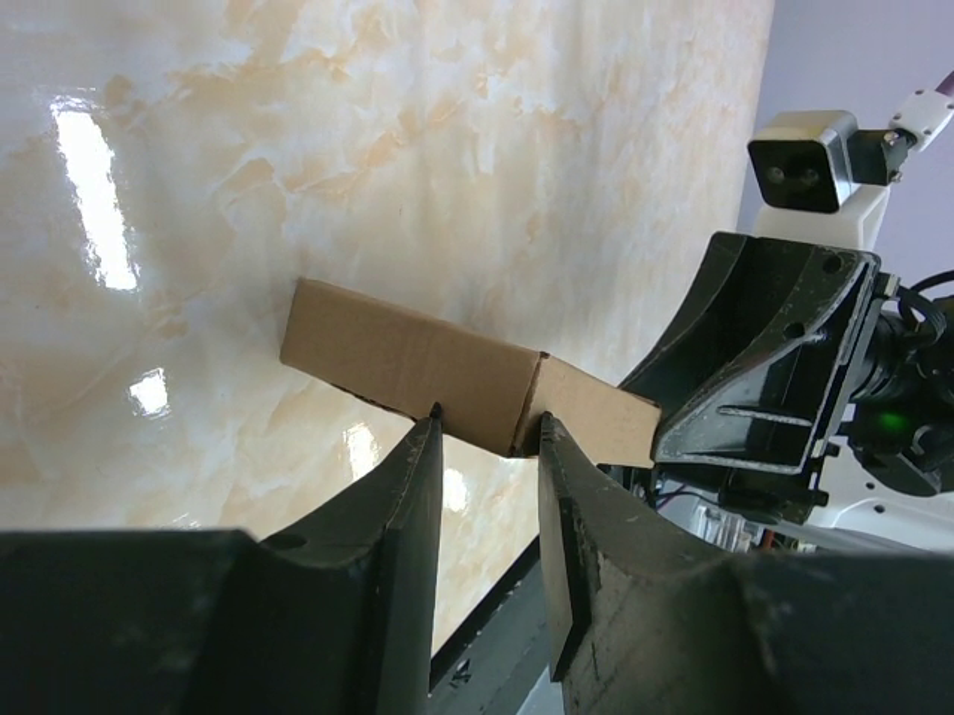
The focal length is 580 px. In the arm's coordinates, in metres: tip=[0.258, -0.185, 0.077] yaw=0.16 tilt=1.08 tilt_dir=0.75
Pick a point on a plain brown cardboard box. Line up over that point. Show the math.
Plain brown cardboard box: pixel (406, 361)
Spot straight below the gripper: (307, 377)
Gap right in the image ≈ -0.005 m (measured parallel to the ground, though from here the point appears right of the landing spot)
Gap up in the image ≈ 0.017 m
Image right, in the arm's axes = (cos(yaw), sin(yaw)) = (cos(0.16), sin(0.16)) = (0.987, 0.159)
Image up, in the arm's axes = (-sin(yaw), cos(yaw)) = (-0.159, 0.987)
Move = gap right * image right + gap up * image up = -0.005 * (0.987, 0.159) + 0.017 * (-0.159, 0.987) = (-0.008, 0.016) m
Target = tip + move = (0.258, -0.185) + (-0.008, 0.016) = (0.250, -0.169) m
Length of the move = sqrt((-0.008)^2 + 0.016^2) = 0.018 m
Lined up before the move (within 0.02 m)? 0.018 < 0.02, so yes
